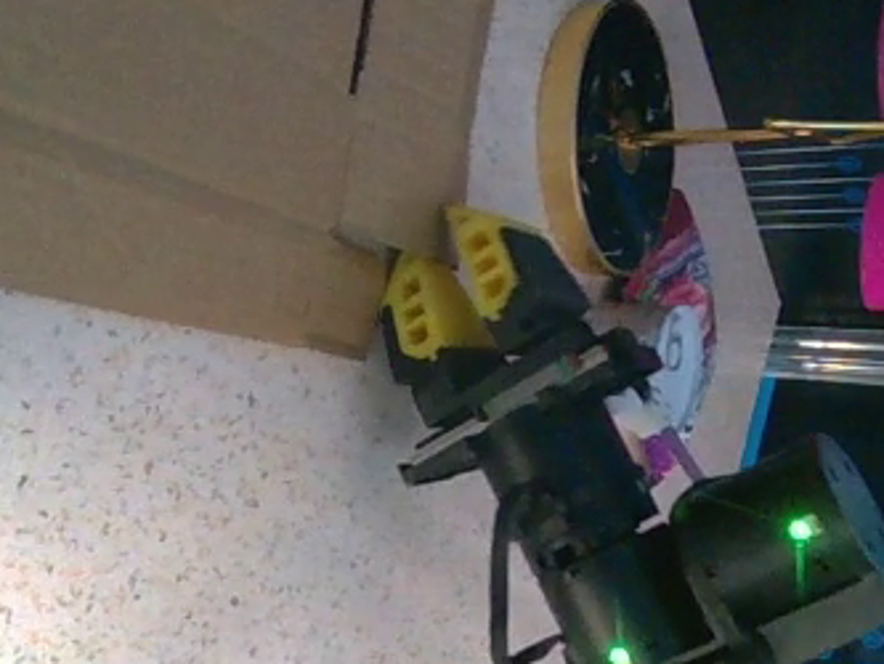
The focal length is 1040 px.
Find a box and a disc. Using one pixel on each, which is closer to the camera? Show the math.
Box: pixel (147, 67), depth ≈ 32.1 cm
Disc: pixel (606, 70), depth ≈ 56.3 cm
Compare the depths: 32.1 < 56.3
Closer to the camera: box
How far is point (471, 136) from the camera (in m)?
0.490
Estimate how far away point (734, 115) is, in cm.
79.5
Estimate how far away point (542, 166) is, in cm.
54.6
